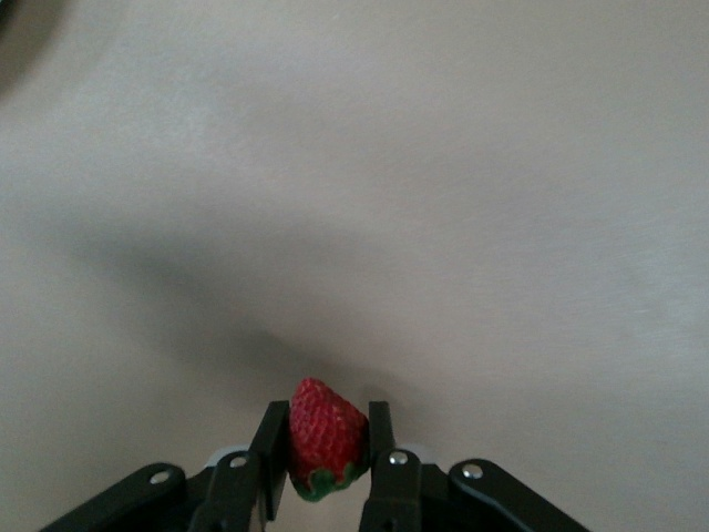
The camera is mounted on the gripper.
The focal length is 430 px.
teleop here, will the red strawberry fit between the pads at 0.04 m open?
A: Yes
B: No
A
